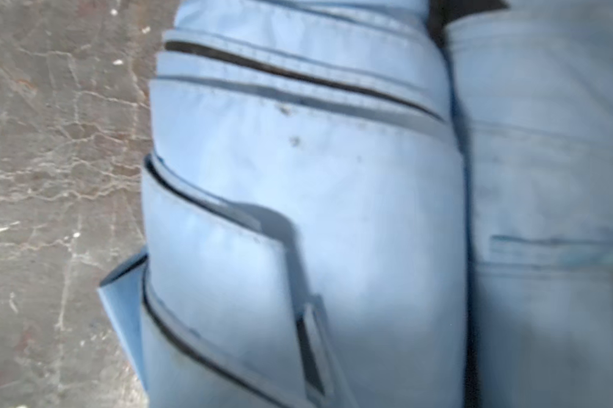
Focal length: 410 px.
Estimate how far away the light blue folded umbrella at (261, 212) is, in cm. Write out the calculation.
True size ≈ 6.0 cm
Endpoints: (143, 214), (464, 209)
Apparent size = √((464 − 143)² + (214 − 209)²) = 321 px
Distance = focal length × true size / apparent size = 410 × 6.0 / 321 = 7.7 cm
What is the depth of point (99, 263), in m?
0.120
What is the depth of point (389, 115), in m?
0.072
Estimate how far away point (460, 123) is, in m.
0.081
